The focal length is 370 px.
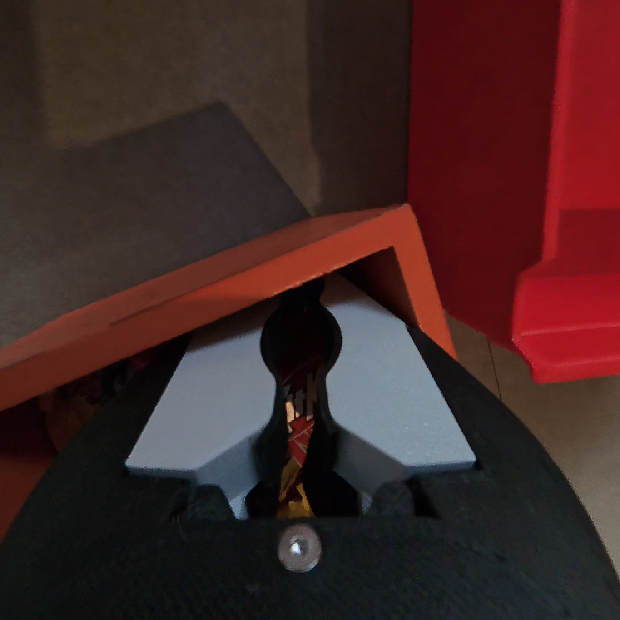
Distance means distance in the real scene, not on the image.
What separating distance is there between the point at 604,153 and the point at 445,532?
258mm

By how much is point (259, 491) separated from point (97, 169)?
148 millimetres

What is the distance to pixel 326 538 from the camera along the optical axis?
0.05 meters

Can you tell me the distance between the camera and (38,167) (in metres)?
0.15

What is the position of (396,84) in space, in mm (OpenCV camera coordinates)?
(44, -115, 181)

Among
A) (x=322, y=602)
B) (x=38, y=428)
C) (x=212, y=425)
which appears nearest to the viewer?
(x=322, y=602)

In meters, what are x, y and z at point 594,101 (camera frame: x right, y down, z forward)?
(0.164, -0.120, 0.207)

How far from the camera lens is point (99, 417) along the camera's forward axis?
74mm

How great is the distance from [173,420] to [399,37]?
0.662 feet

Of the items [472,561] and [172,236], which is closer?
[472,561]

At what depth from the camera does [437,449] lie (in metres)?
0.07

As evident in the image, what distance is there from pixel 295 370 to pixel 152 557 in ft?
0.31

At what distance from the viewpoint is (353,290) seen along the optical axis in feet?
0.37

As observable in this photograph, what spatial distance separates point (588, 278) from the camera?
0.758 feet

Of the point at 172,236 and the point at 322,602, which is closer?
the point at 322,602

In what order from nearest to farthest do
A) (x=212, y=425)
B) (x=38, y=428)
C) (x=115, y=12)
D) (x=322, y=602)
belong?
(x=322, y=602) → (x=212, y=425) → (x=38, y=428) → (x=115, y=12)

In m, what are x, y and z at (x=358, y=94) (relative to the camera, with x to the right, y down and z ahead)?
(0.024, -0.108, 0.178)

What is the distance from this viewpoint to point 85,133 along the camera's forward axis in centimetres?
15.4

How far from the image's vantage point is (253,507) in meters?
0.12

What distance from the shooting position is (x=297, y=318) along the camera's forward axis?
13.4cm

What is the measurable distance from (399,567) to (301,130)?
6.91 inches
